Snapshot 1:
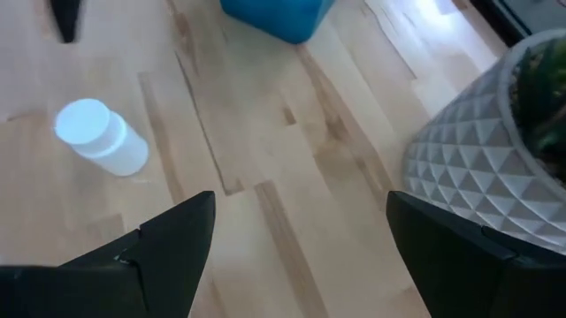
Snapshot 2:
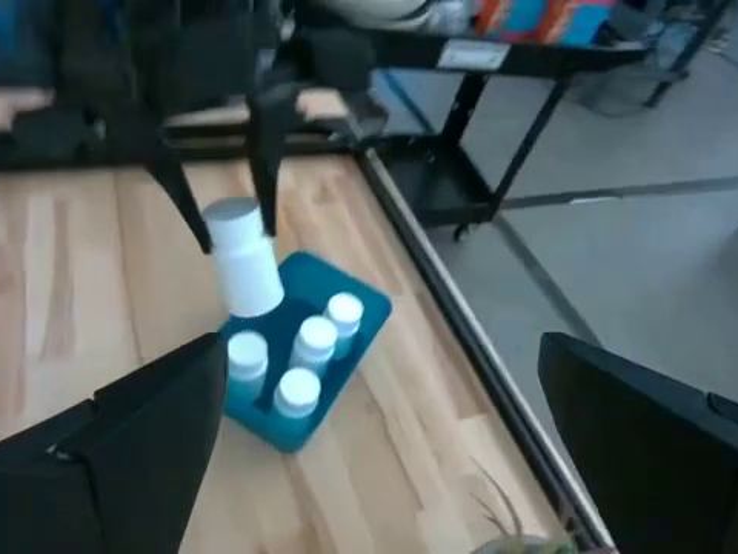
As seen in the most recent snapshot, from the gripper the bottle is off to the left.
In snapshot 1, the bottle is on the left.
